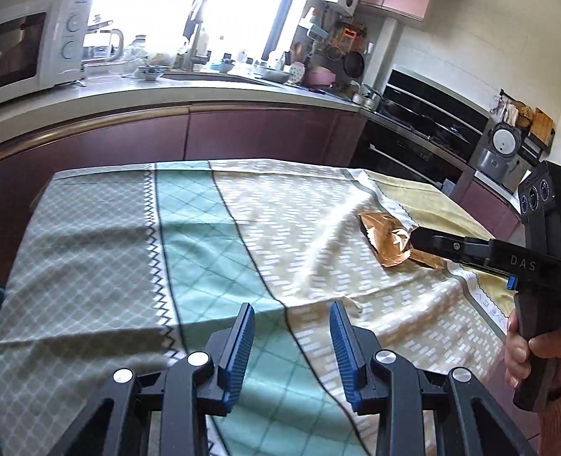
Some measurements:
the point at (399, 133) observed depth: 1528 millimetres
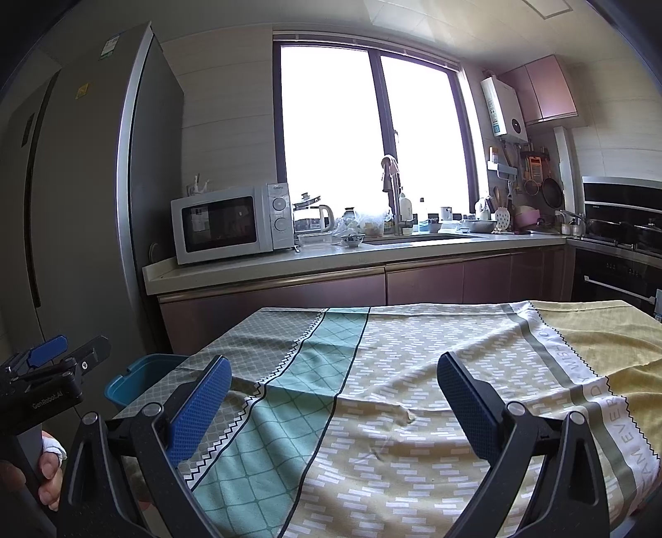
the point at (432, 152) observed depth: 1500 millimetres
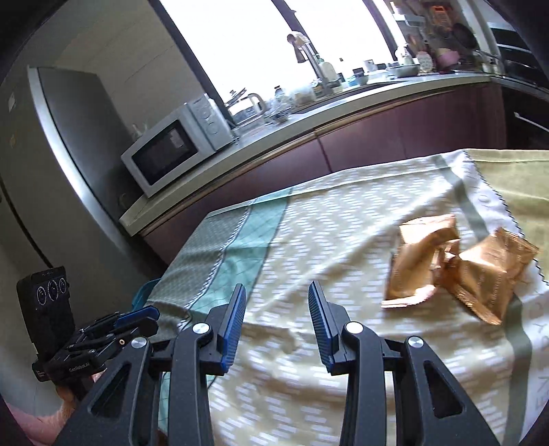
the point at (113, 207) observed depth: 635 millimetres
